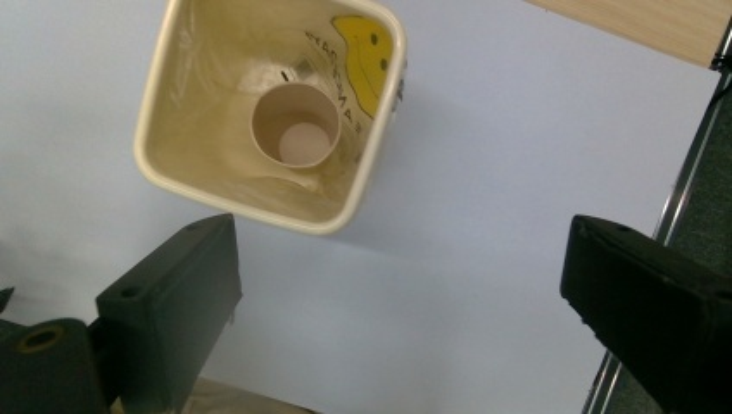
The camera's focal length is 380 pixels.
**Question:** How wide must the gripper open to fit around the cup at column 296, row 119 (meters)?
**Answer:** 0.084 m wide.

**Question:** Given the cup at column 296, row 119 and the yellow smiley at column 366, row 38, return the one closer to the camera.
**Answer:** That would be the yellow smiley.

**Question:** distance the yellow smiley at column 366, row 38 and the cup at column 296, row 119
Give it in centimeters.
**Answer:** I get 12.9 cm.

